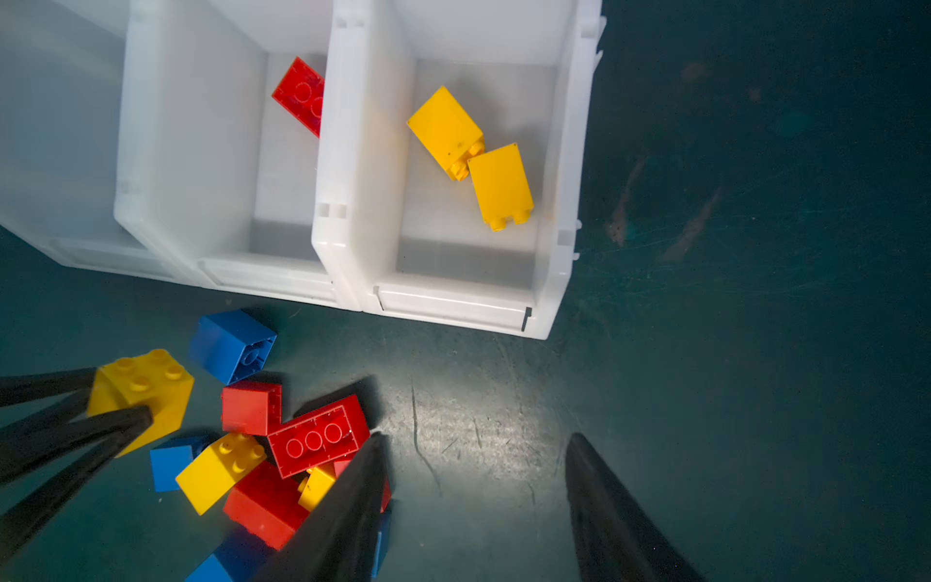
(1) If the yellow brick at x=234, y=455 is pushed straight away from the yellow lego at x=441, y=124, which way does the yellow brick at x=234, y=455 slide in the image, left or right?
Solution: left
(2) From which side of the photo should a sideways-moving cover start so that the yellow brick at x=234, y=455 stays visible longer than the yellow lego at x=441, y=124, left or right?
Solution: right
(3) Suppose the left side of the image were blacked out. Would the blue lego at x=231, y=346 be hidden?
Solution: yes
(4) Which side edge, left or right, would the blue lego at x=231, y=346 leave the frame through if it took the shortest horizontal path out?
Solution: left
